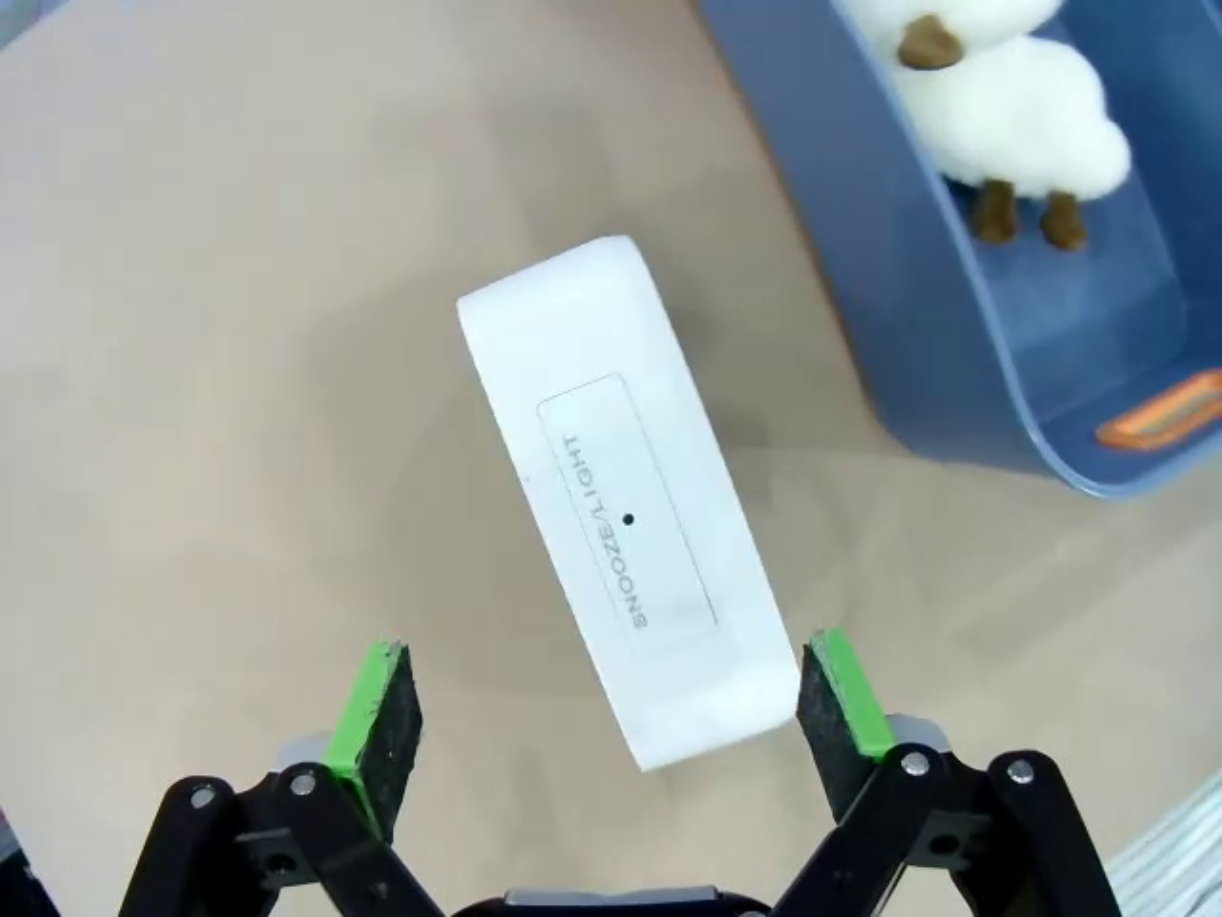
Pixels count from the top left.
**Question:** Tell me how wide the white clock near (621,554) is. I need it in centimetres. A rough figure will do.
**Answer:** 5

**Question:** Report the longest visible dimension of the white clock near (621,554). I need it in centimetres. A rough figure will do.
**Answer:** 13

